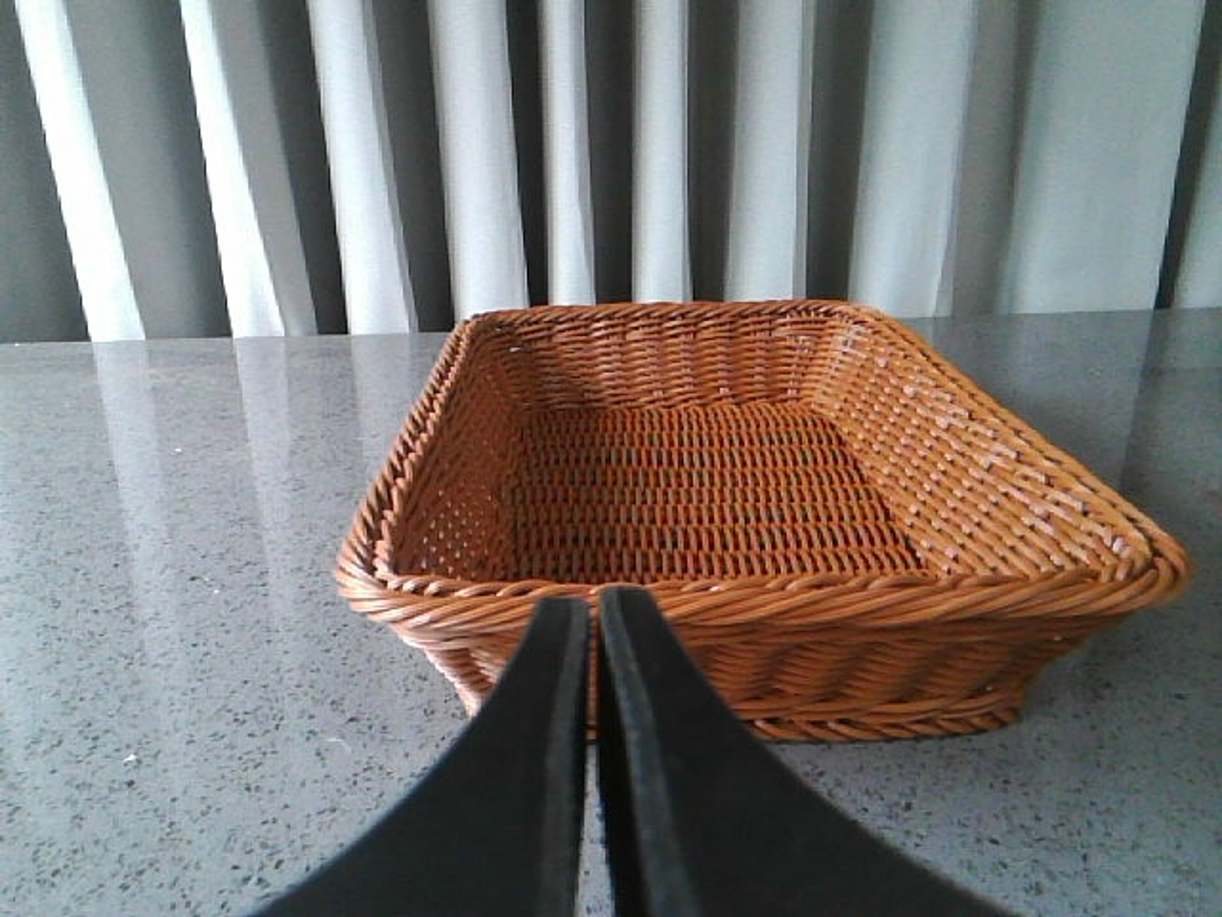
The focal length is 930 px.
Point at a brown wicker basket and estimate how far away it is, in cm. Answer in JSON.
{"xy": [867, 549], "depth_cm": 38.7}
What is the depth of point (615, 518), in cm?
41.8
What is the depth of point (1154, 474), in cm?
48.3
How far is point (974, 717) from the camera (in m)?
0.296
